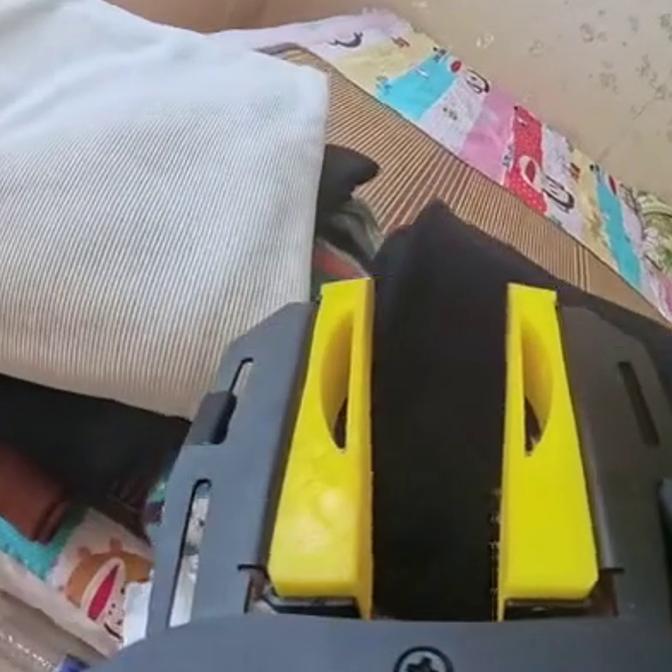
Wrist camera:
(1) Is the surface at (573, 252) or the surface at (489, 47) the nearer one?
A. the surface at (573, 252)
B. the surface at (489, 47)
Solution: A
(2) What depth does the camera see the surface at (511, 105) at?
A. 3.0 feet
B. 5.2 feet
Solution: B
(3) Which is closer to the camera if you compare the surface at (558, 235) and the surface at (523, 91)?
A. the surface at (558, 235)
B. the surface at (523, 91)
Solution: A
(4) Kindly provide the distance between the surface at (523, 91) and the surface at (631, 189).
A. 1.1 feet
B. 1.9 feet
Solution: B
